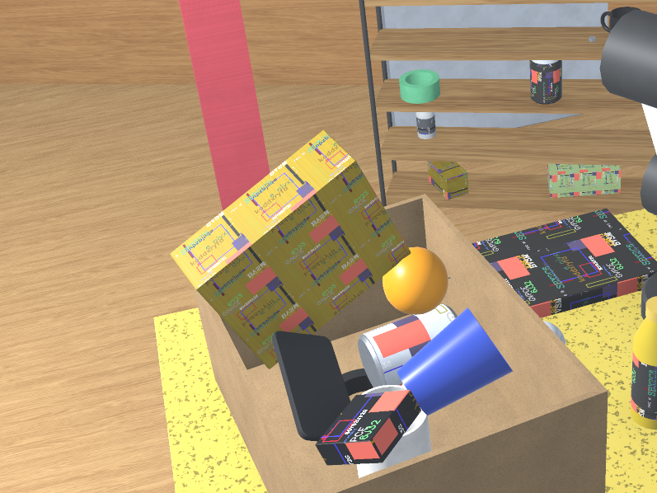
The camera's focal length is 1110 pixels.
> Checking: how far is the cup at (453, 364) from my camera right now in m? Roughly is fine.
1.1
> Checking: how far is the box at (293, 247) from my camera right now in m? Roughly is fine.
1.1
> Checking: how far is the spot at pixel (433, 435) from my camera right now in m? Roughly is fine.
1.2
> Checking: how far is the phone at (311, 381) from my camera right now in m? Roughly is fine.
1.2
